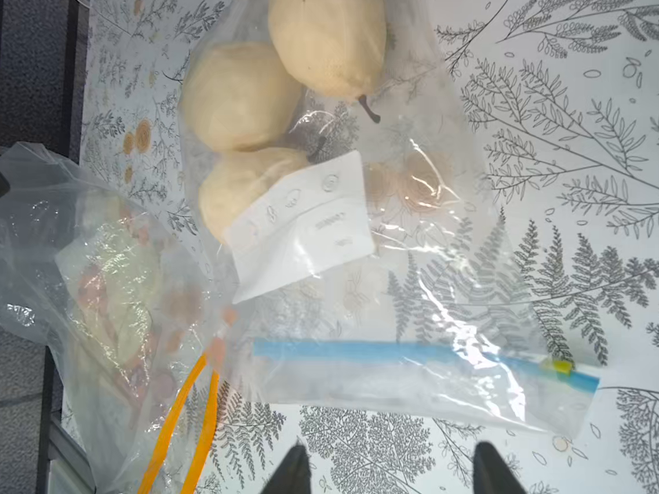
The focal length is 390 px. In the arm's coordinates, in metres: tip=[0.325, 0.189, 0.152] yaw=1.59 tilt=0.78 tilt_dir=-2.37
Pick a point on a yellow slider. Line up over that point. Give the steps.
Yellow slider: pixel (560, 368)
Where the gripper would land: (533, 361)
Error right in the image ≈ 0.013 m
Error up in the image ≈ -0.001 m
Image right, in the arm's axes = (cos(yaw), sin(yaw)) = (cos(1.59), sin(1.59)) = (-0.019, 1.000)
Image up, in the arm's axes = (-sin(yaw), cos(yaw)) = (-1.000, -0.019)
Move = error right · image right + error up · image up = 0.013 · (-0.019, 1.000) + (-0.001) · (-1.000, -0.019) = (0.001, 0.013) m
New position = tip + move = (0.325, 0.189) + (0.001, 0.013) = (0.326, 0.202) m
Distance to move = √(0.001² + 0.013²) = 0.013 m
Lined up before the move (within 0.02 m)? 0.013 < 0.02, so yes
